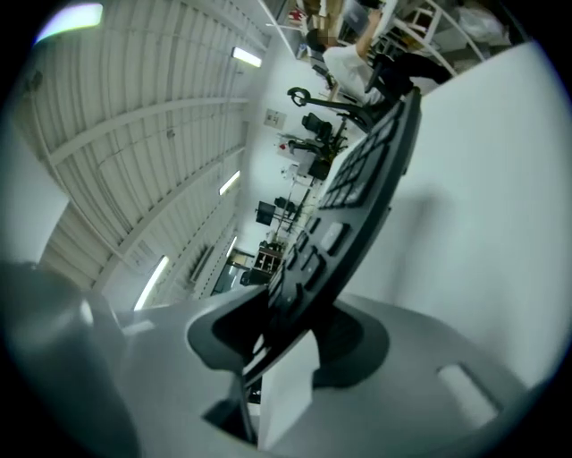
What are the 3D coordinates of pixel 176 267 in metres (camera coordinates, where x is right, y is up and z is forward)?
(-2.834, -1.102, 2.764)

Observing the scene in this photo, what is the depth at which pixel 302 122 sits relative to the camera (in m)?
2.988

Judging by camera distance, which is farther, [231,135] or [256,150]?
[256,150]

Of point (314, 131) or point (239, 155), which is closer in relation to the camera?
point (314, 131)

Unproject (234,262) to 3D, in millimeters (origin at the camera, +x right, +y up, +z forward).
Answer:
(-2234, -1584, 5285)

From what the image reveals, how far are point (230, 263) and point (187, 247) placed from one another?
230.0 cm

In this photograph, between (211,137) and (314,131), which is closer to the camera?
(211,137)

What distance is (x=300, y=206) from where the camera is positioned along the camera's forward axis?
16.616 feet

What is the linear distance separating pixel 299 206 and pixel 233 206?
2898 millimetres

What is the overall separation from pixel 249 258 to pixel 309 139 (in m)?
4.903

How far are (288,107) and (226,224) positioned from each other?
4.817 meters

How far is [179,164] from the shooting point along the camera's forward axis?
197.1cm

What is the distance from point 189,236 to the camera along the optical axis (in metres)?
3.151

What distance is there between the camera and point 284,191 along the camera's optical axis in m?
4.893

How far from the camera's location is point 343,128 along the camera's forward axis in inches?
113.11

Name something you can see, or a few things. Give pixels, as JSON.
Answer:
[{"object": "keyboard", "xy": [366, 171]}]

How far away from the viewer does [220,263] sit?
498.7 centimetres

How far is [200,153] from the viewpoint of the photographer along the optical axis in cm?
245.1
